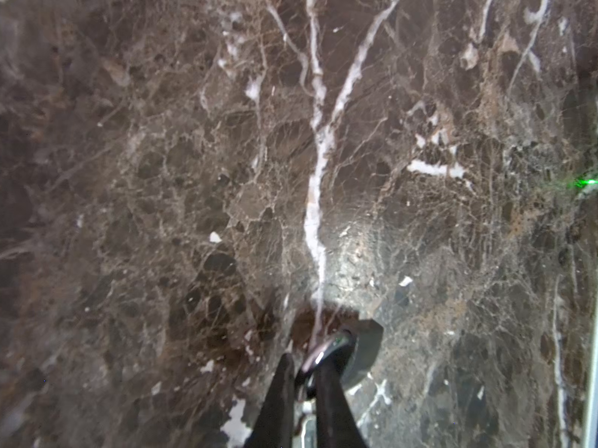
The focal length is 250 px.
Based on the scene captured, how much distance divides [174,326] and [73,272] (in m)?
0.043

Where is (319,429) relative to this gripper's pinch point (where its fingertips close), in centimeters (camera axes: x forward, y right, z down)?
(-1.3, 0.6, 1.1)

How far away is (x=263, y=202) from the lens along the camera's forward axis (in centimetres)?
11.8

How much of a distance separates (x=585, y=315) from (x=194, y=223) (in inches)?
10.19

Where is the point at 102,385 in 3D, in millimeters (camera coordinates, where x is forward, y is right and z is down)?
(100, -77, 59)

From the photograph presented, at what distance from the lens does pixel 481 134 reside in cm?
15.3

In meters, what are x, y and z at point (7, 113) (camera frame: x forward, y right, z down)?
(0.096, -0.109, -0.039)

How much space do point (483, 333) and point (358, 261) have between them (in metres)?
0.093

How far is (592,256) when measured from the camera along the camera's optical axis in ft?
0.573

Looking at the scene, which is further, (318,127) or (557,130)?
(557,130)

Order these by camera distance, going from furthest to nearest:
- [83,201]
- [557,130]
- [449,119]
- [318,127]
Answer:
[557,130], [449,119], [318,127], [83,201]

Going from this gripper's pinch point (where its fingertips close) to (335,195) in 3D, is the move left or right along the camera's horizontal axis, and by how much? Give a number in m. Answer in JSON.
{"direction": "right", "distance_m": 0.018}

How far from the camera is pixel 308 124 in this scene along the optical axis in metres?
0.125

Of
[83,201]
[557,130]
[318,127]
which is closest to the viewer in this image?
[83,201]

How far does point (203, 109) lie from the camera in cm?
11.3

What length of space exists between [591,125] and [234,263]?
265 millimetres

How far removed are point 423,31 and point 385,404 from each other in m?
0.195

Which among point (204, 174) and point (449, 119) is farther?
point (449, 119)

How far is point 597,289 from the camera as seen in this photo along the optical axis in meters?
0.175

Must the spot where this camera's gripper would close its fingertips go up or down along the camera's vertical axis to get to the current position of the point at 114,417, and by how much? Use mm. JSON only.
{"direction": "down", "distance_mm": 21}

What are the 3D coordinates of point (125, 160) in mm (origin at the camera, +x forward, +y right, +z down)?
(105, -71, -24)

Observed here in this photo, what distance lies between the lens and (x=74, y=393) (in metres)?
0.098

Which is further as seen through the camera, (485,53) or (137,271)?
(485,53)

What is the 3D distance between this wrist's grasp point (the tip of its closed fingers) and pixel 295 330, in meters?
0.026

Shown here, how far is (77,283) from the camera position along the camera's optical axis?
0.326 feet

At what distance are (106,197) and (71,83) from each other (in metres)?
0.044

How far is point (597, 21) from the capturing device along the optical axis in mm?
186
